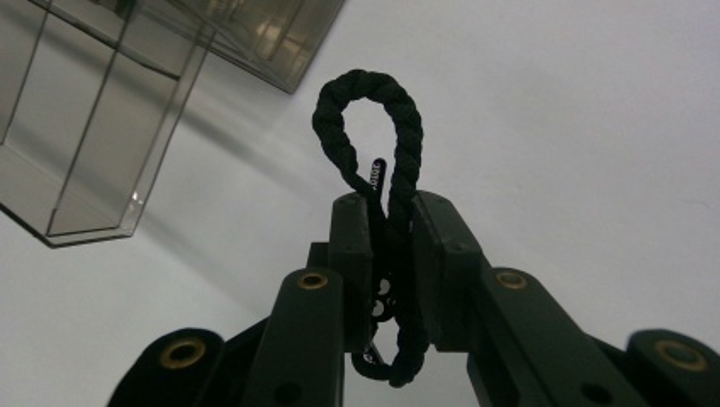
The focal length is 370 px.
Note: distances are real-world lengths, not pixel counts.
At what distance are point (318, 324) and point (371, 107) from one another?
0.486 feet

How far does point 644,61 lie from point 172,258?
0.261 metres

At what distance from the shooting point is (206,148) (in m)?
0.210

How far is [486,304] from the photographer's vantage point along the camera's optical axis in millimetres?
67

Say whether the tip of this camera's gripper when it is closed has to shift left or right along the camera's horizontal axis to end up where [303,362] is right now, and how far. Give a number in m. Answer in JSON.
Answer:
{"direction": "left", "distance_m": 0.017}

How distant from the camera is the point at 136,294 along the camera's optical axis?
0.717ft

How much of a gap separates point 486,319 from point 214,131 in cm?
18.8

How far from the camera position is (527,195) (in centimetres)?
17.4

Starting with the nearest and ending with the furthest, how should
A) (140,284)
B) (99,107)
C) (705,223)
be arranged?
1. (99,107)
2. (705,223)
3. (140,284)

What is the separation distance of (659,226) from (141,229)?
26.9 cm

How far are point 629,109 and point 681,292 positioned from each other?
0.275ft

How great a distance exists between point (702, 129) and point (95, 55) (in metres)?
0.325

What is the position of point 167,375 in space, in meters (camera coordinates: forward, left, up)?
(0.053, 0.028, -0.025)

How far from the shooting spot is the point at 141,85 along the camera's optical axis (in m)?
0.121

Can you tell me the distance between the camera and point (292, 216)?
19.9 cm

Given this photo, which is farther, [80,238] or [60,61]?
[60,61]

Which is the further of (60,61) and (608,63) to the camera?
(60,61)

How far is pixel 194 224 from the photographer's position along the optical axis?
21.1 centimetres

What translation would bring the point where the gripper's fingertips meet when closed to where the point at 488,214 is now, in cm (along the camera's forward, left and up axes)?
(6.5, -5.3, 0.1)

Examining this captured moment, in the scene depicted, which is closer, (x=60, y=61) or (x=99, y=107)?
(x=99, y=107)

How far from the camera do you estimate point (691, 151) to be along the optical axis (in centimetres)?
16.0

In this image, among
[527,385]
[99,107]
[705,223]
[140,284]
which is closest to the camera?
[527,385]

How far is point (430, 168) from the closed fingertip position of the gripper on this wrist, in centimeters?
8.0

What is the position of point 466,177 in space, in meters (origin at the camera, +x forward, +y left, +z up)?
(0.180, -0.052, 0.013)

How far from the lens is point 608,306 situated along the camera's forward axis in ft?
0.542

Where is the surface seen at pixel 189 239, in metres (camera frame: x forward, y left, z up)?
(0.212, 0.098, -0.021)

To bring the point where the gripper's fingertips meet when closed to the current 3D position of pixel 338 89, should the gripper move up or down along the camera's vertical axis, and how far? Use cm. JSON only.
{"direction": "up", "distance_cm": 3.4}
